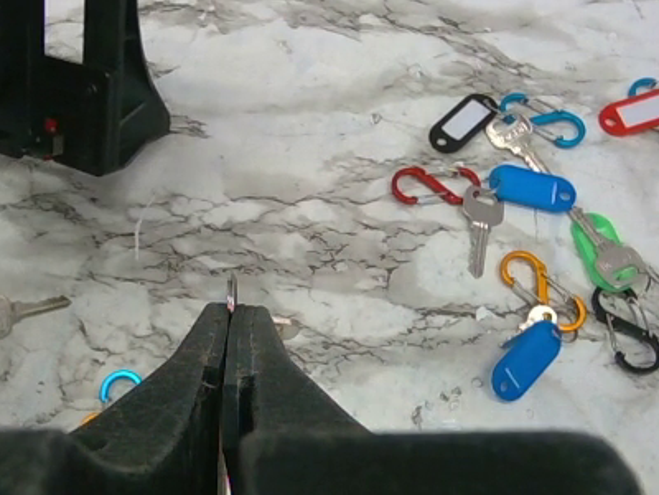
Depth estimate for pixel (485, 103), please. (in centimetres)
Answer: About 40.2 cm.
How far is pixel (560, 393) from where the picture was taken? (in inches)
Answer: About 13.3 in.
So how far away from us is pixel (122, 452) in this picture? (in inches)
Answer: About 2.6 in.
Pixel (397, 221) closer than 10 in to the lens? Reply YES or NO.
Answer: NO.
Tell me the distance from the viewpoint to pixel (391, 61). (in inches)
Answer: About 16.5 in.
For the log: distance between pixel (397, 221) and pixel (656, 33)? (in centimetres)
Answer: About 22.3 cm.
